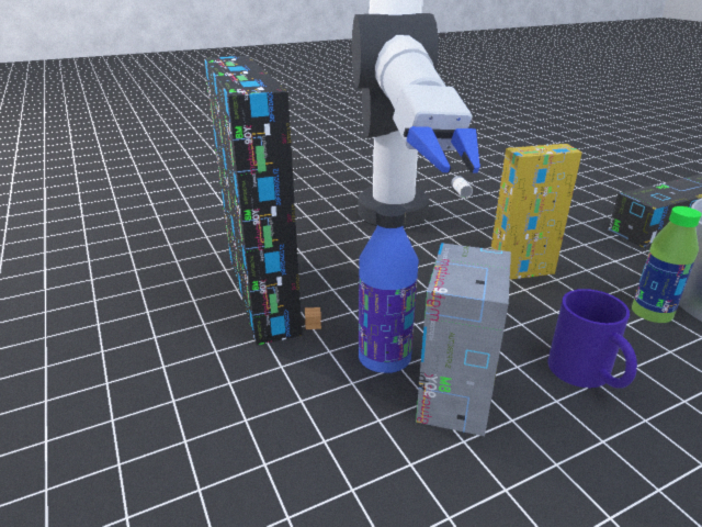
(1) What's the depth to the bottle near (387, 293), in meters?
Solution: 0.542
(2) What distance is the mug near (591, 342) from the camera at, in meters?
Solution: 0.545
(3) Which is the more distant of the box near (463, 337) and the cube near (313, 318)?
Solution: cube
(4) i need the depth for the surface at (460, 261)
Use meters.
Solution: 0.497
